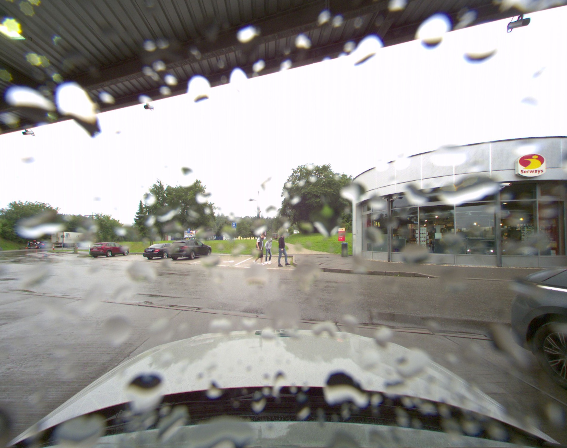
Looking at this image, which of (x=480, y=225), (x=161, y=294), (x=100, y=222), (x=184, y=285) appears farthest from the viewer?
(x=100, y=222)

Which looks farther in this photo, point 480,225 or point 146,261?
point 480,225

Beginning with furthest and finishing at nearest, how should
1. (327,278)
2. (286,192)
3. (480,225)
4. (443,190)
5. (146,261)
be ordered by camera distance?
1. (286,192)
2. (480,225)
3. (146,261)
4. (443,190)
5. (327,278)

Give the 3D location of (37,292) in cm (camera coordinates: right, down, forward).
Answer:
(-743, 203, 705)

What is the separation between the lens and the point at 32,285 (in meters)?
8.22

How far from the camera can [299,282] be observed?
8.23 m

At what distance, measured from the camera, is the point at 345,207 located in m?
42.8

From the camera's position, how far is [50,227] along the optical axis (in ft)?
188

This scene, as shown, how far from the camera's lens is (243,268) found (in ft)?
42.0

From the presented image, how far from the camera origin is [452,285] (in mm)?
7888

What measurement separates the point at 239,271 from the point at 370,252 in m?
8.58

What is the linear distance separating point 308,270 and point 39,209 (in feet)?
248

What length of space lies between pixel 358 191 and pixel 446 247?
20.1 feet

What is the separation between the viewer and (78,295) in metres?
6.67

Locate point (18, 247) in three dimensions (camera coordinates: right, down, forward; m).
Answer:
(-56.72, 4.89, 49.95)

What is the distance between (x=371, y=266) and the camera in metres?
11.7

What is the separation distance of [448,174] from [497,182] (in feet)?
6.18

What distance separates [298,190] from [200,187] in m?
22.2

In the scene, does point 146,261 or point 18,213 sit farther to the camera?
point 18,213

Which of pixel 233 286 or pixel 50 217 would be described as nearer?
pixel 233 286

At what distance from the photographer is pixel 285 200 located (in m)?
45.0

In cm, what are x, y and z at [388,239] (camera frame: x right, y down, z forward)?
(580, 86, 1407)

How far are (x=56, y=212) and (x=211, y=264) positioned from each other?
3271 inches
